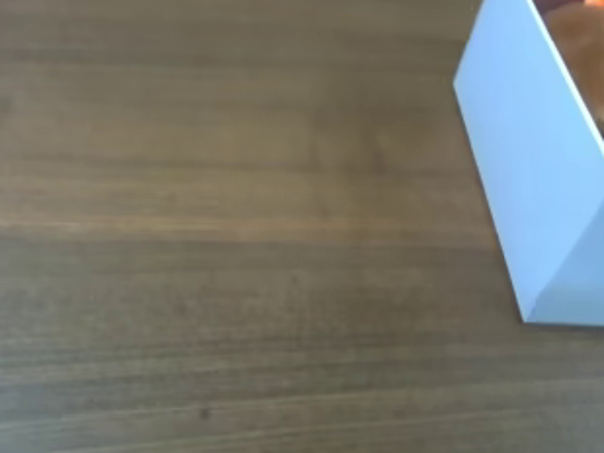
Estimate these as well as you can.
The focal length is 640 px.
From the lens, point (223, 260) is about 29.0 centimeters away.
Of point (554, 291) and point (49, 141), the one nearer the lens is point (554, 291).
Between point (386, 100) and point (554, 291), the distance is 17.3 centimeters.
The distance separating point (247, 147) and point (223, 260) is roughly 8.1 centimeters.
In the real scene, point (290, 229) and point (81, 231) are separated by 9.4 centimeters, point to point.
The range from the camera to point (247, 147) is 34.6 centimeters.
